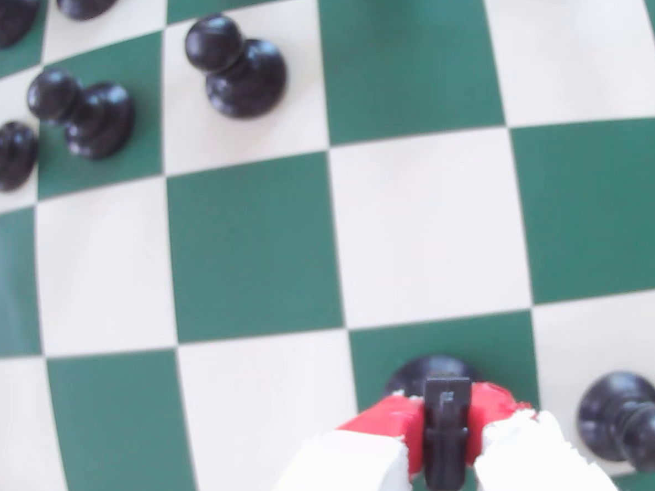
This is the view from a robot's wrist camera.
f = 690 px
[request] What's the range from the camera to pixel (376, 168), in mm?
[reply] 139 mm
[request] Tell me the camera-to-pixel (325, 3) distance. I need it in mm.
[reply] 145 mm
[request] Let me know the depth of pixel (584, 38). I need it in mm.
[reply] 134 mm
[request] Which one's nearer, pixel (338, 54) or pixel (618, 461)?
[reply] pixel (618, 461)
